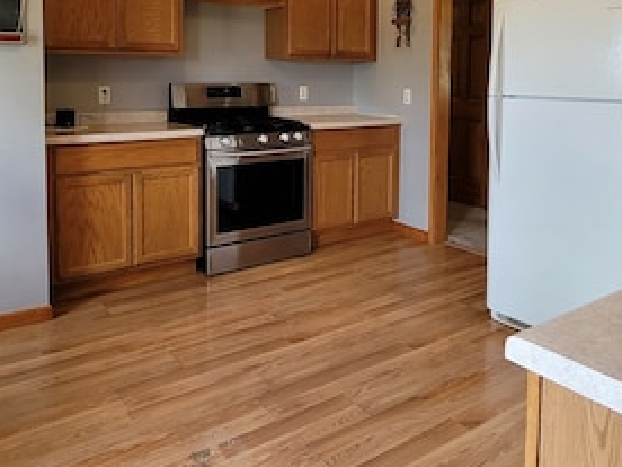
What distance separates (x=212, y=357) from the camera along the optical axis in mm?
2849

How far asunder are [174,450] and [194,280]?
1668 millimetres

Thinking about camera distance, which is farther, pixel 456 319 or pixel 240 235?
pixel 240 235

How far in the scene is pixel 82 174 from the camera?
3405 millimetres

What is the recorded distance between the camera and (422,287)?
3.58m

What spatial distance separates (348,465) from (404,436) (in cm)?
24

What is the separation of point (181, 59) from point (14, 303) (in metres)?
1.86

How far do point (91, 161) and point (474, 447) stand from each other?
241cm

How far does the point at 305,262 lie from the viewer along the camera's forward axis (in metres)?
4.07

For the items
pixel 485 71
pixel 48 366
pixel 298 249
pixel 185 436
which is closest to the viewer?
pixel 185 436

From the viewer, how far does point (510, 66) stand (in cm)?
277

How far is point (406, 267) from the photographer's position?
3929mm

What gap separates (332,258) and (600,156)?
2046 mm

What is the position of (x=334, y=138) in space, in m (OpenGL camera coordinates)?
(0.18, 0.69, -4.25)

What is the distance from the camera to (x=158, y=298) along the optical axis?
3546 millimetres

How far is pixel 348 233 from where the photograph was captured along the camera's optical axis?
4511mm

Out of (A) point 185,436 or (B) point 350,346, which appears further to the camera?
(B) point 350,346

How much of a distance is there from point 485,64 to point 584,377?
4.91m

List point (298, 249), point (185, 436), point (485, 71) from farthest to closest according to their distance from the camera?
1. point (485, 71)
2. point (298, 249)
3. point (185, 436)

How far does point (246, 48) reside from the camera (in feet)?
14.3

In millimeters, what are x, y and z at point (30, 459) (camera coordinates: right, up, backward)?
(-884, -690, -2239)

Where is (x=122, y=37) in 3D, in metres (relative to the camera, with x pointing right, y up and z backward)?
(-1.10, 1.18, -3.57)

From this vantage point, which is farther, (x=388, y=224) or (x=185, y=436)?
(x=388, y=224)
